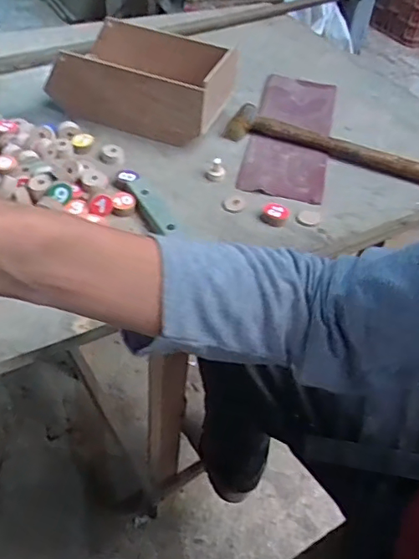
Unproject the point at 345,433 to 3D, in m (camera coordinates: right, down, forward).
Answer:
(0.137, 0.155, 0.532)

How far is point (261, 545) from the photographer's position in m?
1.054

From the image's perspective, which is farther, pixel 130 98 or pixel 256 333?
pixel 130 98

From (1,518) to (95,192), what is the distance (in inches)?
32.47

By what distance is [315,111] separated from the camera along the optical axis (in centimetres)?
69.9

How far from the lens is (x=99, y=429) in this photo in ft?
3.923

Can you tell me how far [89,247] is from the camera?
301mm

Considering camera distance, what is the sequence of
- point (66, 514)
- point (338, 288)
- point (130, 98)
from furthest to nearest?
point (66, 514) → point (130, 98) → point (338, 288)

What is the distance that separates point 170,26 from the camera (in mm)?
879

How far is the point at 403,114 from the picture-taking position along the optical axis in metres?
0.738

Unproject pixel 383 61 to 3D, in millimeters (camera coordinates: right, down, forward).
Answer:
(760, -954, 2256)

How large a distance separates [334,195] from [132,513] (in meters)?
0.819

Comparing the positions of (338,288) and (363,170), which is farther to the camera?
(363,170)

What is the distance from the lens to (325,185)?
59.9 centimetres

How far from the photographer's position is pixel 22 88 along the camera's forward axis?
27.39 inches

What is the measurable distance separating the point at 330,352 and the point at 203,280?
0.337ft

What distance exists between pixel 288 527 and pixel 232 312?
2.929 ft

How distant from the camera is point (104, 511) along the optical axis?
43.04 inches

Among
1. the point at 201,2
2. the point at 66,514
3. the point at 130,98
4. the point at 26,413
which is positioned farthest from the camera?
the point at 201,2

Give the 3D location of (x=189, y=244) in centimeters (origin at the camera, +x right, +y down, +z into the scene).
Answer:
(-1.3, -2.4, 35.0)

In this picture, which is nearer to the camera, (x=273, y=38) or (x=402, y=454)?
(x=402, y=454)

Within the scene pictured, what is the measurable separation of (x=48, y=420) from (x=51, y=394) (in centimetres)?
6.4

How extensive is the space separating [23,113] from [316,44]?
1.723 feet
